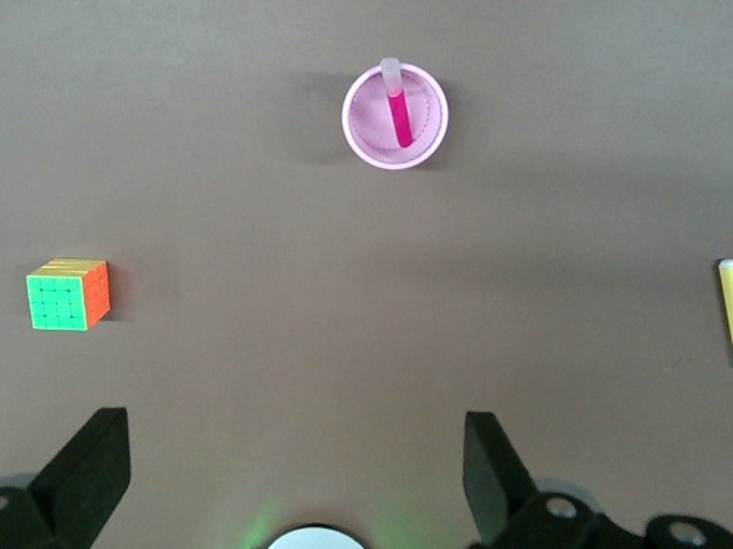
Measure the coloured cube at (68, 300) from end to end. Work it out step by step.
Actual span ≈ 7.7 cm
Endpoints: (68, 259), (68, 330)
Apparent span = 330 − 259 = 71 px
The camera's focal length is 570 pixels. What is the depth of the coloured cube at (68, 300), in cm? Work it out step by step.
Depth = focal length × actual span / apparent span = 570 × 7.7 / 71 = 61.8 cm
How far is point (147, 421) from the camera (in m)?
0.680
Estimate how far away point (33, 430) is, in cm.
69.2
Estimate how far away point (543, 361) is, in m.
0.633
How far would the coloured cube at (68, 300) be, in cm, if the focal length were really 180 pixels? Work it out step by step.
Depth = focal length × actual span / apparent span = 180 × 7.7 / 71 = 19.5 cm
